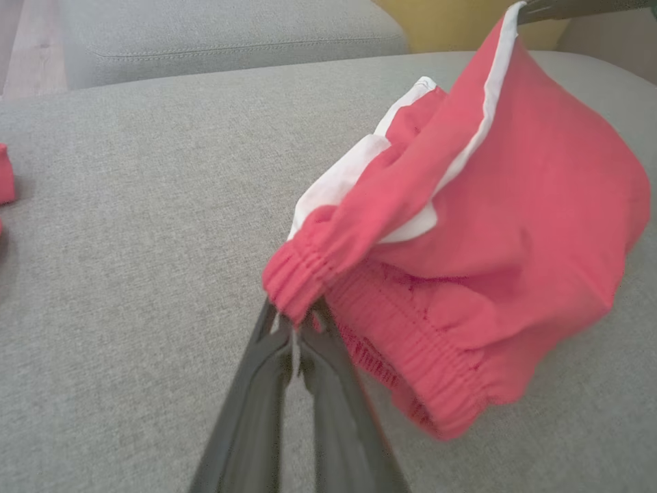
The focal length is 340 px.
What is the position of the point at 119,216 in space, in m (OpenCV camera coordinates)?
(-0.122, -0.017, 0.182)

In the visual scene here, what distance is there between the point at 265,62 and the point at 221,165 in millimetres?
345

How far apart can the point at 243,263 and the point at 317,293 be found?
100 millimetres

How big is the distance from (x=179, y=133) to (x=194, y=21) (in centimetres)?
32.9

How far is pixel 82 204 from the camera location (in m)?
0.18

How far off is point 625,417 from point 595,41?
2.500ft

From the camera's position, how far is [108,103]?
0.835ft

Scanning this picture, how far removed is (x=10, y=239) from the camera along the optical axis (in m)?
0.16

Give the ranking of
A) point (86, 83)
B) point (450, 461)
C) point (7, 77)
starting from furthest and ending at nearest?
point (7, 77) > point (86, 83) > point (450, 461)

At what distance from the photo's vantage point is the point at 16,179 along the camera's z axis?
0.611 feet

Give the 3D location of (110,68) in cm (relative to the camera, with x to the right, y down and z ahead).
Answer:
(-28.7, -23.5, 39.9)

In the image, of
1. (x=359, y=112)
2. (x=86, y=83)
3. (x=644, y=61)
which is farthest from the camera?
(x=644, y=61)

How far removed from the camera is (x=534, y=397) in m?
0.17

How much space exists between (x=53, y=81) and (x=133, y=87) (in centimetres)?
96.4

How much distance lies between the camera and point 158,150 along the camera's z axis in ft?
0.73

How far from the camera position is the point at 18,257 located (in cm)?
15.5

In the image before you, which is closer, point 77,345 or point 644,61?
point 77,345

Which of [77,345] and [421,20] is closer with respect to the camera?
[77,345]

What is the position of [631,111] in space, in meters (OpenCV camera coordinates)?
(0.361, -0.161, 0.419)

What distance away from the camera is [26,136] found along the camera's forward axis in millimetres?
213

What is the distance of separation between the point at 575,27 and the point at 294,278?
34.68 inches

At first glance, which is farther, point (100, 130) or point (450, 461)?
point (100, 130)

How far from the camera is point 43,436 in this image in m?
0.12
